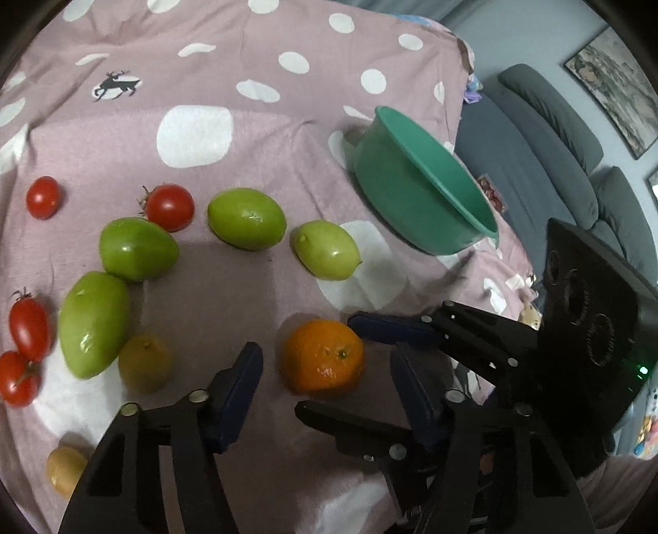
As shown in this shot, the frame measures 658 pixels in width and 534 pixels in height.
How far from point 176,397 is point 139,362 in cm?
3.0

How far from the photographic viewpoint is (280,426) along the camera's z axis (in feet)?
0.38

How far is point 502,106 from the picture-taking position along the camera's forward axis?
2.044ft

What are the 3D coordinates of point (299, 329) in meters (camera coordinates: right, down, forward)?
(-0.014, 0.024, 0.122)

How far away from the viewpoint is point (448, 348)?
0.444 feet

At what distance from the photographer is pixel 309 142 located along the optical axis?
209 mm

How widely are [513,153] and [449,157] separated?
561 mm

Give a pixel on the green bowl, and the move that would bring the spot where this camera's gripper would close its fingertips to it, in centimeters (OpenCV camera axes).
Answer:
[415,197], offset (7.7, -10.7, 7.2)

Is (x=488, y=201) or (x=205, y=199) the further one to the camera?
(x=488, y=201)

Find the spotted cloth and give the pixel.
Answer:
[197,74]

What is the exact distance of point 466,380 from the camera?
0.678 feet

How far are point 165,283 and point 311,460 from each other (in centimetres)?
12.1

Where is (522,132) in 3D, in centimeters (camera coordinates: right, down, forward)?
(71.5, -54.3, 60.0)

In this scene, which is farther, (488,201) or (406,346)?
(488,201)

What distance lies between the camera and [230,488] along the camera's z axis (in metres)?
0.08

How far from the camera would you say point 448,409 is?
0.222 feet

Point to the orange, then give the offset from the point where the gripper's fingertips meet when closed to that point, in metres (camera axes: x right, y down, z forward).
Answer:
[324, 356], offset (-0.001, 0.000, -0.020)

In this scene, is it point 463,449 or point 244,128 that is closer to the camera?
point 463,449

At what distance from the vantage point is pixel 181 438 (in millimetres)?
52

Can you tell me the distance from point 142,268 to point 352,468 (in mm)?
137
